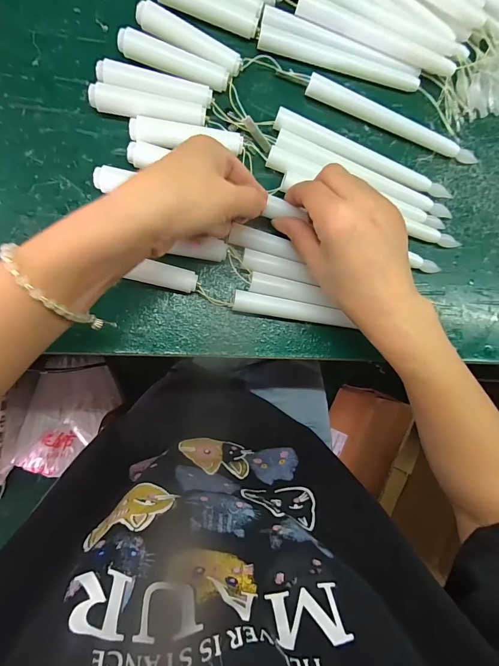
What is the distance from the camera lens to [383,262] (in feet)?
0.74

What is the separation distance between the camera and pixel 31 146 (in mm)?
271

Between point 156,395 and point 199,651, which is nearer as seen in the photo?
point 199,651

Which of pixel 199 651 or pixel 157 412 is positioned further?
pixel 157 412

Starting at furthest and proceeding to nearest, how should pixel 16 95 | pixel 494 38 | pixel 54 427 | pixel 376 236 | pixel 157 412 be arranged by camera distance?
pixel 54 427, pixel 157 412, pixel 494 38, pixel 16 95, pixel 376 236

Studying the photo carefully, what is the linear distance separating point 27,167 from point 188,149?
15.0cm

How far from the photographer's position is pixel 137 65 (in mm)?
276

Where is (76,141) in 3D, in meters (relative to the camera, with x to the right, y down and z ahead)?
(-0.138, -0.152, 0.275)

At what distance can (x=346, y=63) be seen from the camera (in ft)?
0.99

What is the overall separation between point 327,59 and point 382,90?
0.06m

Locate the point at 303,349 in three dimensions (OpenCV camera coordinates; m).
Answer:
(0.047, 0.014, 0.297)

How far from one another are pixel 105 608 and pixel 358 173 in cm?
35.3

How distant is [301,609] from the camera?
0.21 m

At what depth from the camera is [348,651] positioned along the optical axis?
0.19 meters

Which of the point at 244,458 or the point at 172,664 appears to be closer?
the point at 172,664

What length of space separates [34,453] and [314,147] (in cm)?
91.2

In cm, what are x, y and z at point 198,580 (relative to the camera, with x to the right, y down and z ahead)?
(-3.2, 15.3, 21.4)

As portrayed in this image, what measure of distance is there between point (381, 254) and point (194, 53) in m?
0.23

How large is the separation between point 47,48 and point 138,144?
0.358 ft

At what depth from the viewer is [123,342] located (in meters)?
0.28

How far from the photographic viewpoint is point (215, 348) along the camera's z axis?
0.29 m

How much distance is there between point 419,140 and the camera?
0.31 meters

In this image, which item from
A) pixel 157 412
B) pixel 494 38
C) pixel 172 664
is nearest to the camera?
pixel 172 664
